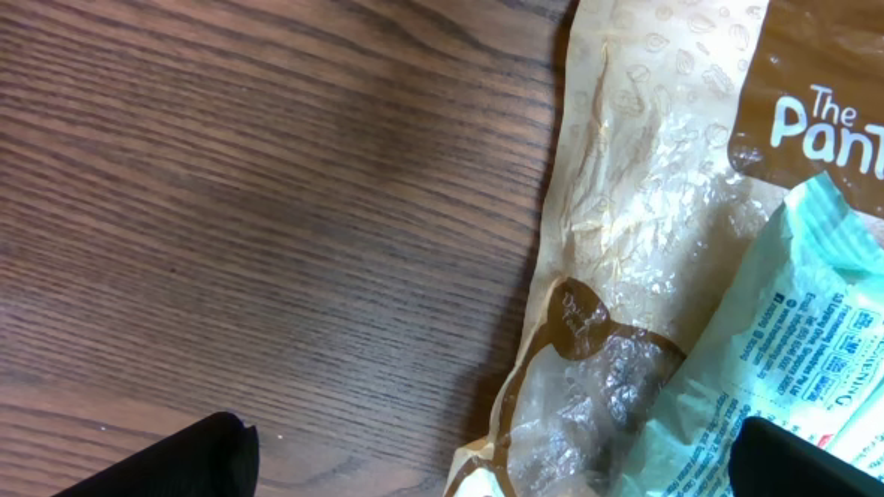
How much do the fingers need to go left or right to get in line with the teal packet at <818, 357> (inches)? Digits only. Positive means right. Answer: 2.6
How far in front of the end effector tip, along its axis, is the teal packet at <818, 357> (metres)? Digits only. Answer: 0.007
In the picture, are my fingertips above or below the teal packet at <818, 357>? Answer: below
